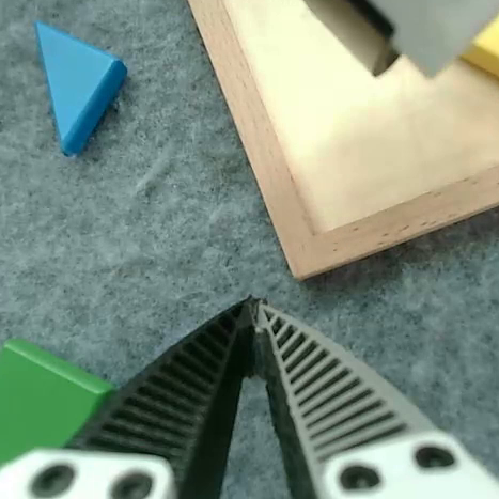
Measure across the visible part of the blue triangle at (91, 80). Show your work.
Physical size ≈ 2.4 cm
Endpoints: (49, 90), (126, 73)
Apparent size = √((126 - 49)² + (90 - 73)²) = 79 px
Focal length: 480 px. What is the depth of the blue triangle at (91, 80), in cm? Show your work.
Depth = focal length · physical size / apparent size = 480 · 2.4 / 79 = 14.6 cm
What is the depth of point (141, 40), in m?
0.159
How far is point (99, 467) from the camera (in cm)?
7.1
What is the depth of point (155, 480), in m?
0.069
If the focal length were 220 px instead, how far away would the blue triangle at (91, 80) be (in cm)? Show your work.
Depth = focal length · physical size / apparent size = 220 · 2.4 / 79 = 6.7 cm
